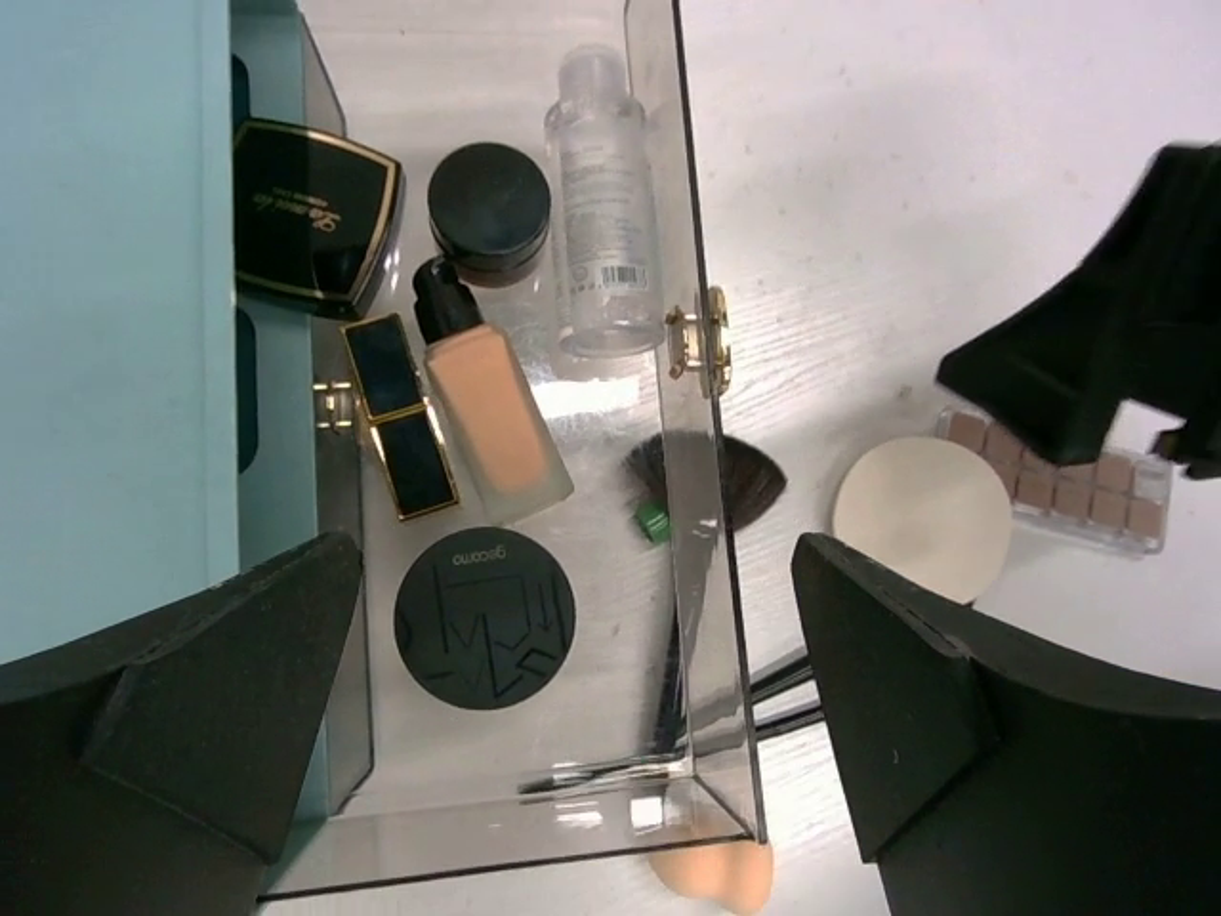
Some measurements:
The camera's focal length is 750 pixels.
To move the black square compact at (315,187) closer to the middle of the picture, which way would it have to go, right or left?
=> Right
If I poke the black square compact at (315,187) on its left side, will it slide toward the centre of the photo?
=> Yes
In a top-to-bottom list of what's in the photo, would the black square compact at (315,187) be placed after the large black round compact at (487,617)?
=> No
